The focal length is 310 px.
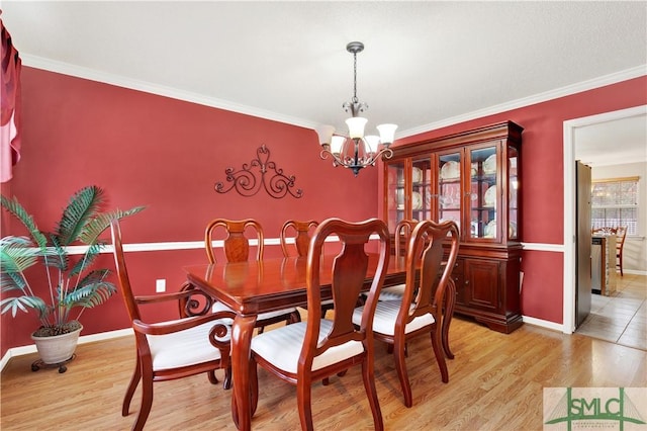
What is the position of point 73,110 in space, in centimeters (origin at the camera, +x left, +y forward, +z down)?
(205, 252, -86)

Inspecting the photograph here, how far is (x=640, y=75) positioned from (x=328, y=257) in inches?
116

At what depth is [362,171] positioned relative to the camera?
4516 millimetres

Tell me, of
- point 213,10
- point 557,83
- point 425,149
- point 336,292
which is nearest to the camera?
point 336,292

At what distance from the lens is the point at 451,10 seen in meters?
1.82

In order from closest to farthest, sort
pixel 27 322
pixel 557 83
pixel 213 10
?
pixel 213 10
pixel 27 322
pixel 557 83

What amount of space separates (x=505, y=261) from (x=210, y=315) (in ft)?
8.78

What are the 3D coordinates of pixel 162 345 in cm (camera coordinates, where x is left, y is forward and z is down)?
(78, 148, 63)

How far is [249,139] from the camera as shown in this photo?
3424 millimetres

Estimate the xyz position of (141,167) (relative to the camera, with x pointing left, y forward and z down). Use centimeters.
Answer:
(166, 280, -44)

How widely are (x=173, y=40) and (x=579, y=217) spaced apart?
3.84 metres

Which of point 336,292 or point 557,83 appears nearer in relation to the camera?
point 336,292

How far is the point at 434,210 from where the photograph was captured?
3.51m

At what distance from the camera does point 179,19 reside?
6.27 feet

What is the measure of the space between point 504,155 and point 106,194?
363 cm

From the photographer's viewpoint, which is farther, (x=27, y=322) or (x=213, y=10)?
(x=27, y=322)

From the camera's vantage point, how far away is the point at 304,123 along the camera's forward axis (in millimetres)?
3840

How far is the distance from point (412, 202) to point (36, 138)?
3636mm

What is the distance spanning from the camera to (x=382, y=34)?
2055mm

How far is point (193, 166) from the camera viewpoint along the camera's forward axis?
3.07 metres

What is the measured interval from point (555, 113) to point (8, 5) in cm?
424

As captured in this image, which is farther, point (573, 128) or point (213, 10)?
point (573, 128)

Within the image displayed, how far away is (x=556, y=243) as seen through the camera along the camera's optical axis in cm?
295
